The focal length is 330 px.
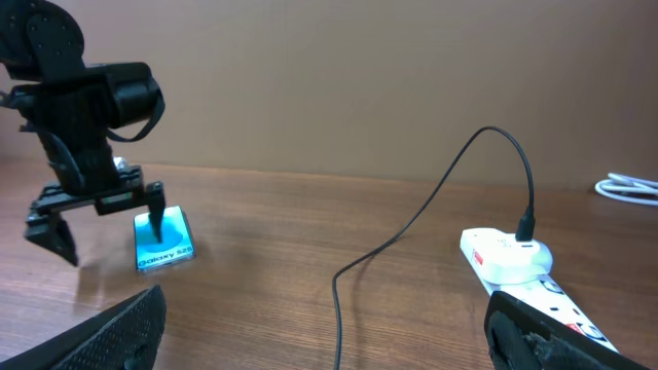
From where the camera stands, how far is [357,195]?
0.56 meters

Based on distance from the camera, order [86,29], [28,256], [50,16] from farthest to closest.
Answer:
1. [86,29]
2. [28,256]
3. [50,16]

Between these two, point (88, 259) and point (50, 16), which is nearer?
point (50, 16)

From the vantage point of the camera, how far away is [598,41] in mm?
467

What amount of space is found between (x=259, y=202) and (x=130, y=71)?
26.6 cm

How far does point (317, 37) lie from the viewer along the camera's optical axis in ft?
1.80

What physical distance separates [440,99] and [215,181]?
1.412ft

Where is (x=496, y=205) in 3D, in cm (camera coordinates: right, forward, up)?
(26.7, 52.1, -3.3)

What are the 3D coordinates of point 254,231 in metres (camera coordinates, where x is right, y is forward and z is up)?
(-0.101, 0.473, -0.068)

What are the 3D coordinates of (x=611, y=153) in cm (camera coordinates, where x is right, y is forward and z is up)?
(45.4, 52.5, 4.8)

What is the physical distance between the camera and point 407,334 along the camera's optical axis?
1.007ft

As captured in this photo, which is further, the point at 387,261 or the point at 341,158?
the point at 341,158

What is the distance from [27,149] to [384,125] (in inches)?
33.49

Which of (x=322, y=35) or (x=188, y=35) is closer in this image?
(x=322, y=35)

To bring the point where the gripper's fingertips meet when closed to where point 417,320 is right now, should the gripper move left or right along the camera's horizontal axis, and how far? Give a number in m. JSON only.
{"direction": "right", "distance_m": 0.089}

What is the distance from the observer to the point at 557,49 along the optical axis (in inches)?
18.96

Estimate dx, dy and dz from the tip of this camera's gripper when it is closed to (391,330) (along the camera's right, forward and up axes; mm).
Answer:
(61, 216, -102)

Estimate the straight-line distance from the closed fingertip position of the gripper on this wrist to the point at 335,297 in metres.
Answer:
0.27

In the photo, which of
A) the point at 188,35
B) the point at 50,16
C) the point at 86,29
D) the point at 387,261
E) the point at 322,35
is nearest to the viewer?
the point at 50,16

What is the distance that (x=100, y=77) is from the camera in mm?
334

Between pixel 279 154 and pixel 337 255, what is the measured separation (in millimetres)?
299

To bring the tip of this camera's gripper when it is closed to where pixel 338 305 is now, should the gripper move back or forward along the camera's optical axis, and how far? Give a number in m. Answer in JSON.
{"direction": "forward", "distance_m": 0.246}

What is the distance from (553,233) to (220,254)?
17.38 inches

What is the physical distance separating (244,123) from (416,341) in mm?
492

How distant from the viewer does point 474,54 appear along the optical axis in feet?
1.67

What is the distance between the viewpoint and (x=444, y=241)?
0.44 m

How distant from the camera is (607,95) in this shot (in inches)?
19.36
